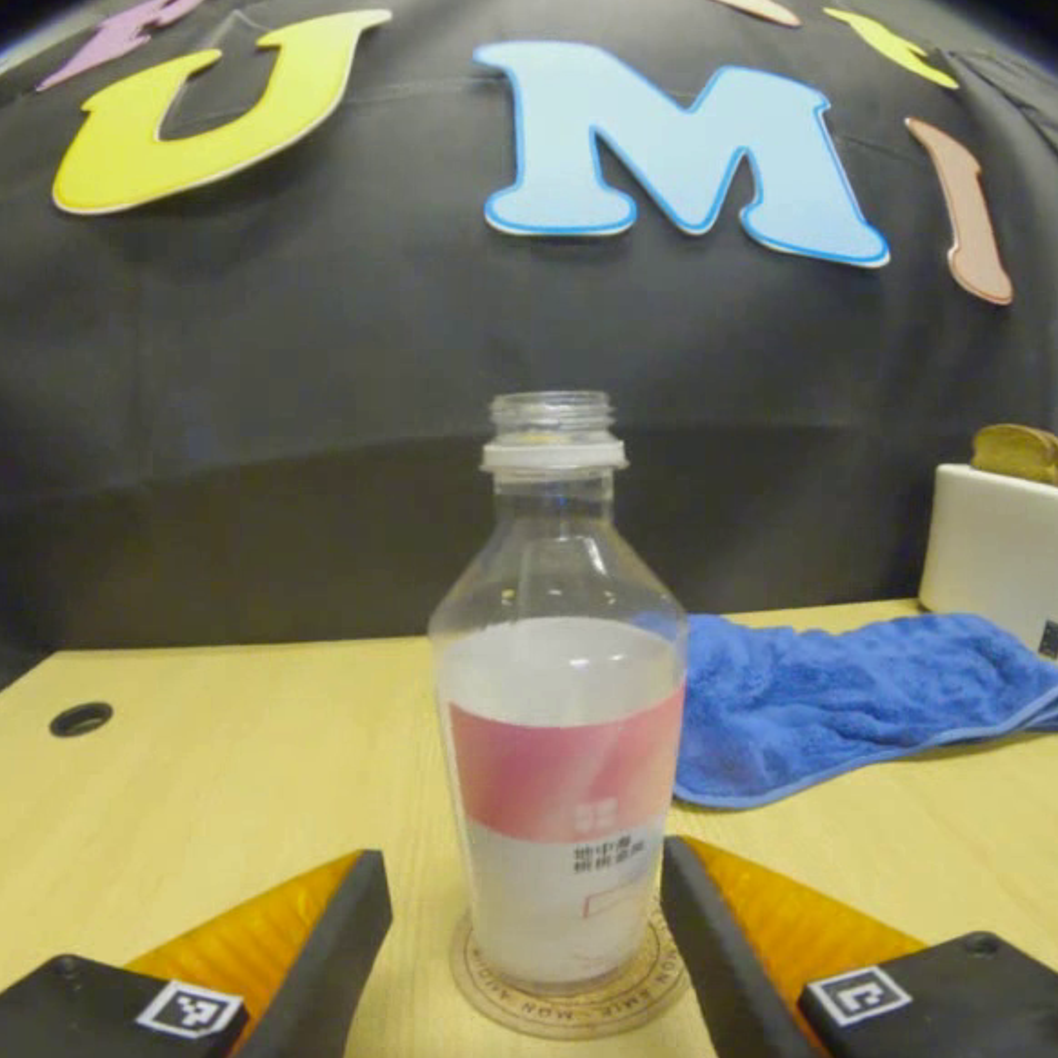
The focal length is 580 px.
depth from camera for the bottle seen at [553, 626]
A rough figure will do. Roughly 11 cm.
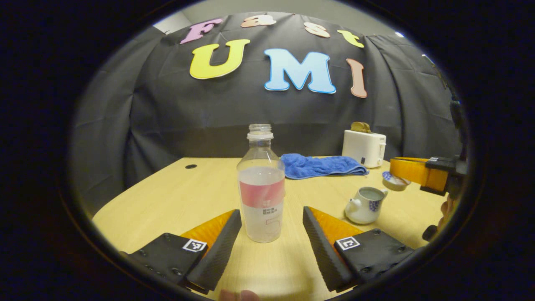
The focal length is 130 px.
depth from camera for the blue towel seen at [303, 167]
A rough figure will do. Roughly 49 cm.
